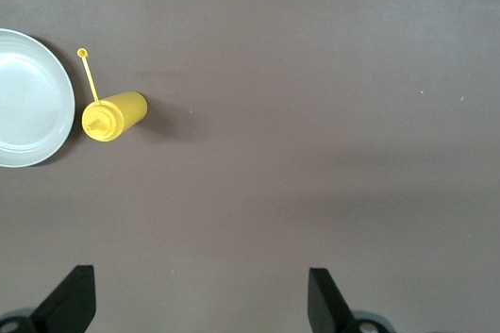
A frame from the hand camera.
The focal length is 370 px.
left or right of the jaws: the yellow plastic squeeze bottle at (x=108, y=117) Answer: Left!
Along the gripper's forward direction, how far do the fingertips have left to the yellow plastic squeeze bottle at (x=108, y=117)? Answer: Roughly 0.253 m.
